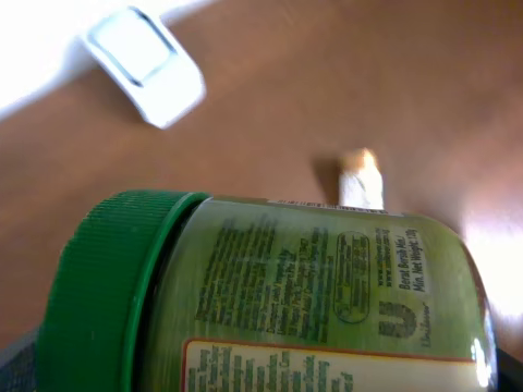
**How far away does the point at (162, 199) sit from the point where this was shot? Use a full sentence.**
From where the picture was taken, the point at (162, 199) is about 8.4 centimeters away.

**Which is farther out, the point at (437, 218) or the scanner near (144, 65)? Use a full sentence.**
Of the point at (437, 218) and the scanner near (144, 65), the more remote from the camera is the point at (437, 218).

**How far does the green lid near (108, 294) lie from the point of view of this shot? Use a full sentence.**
The green lid near (108, 294) sits 6.7 centimeters from the camera.

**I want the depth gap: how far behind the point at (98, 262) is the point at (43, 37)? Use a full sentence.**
The point at (43, 37) is farther from the camera than the point at (98, 262) by 35.0 centimeters.

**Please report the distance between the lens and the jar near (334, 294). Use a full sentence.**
In this image, the depth of the jar near (334, 294) is roughly 6.8 centimeters.

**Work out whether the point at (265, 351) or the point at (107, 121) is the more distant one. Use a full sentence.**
Looking at the point at (265, 351) and the point at (107, 121), the one further back is the point at (107, 121).

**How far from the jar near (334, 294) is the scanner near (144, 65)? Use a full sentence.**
The 3D distance between the scanner near (144, 65) and the jar near (334, 294) comes to 44.6 centimeters.

